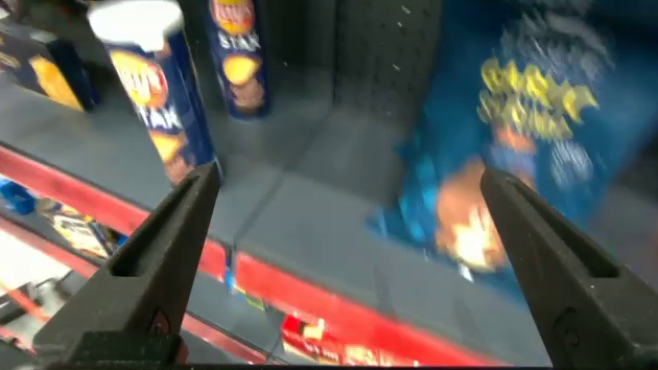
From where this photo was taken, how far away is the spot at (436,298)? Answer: roughly 34.5 centimetres
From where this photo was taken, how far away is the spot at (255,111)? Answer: roughly 51.2 centimetres
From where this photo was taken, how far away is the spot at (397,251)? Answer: roughly 37.9 centimetres
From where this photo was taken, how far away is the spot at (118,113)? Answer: roughly 51.9 centimetres
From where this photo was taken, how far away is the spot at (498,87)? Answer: roughly 30.2 centimetres
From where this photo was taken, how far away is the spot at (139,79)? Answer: roughly 29.0 centimetres
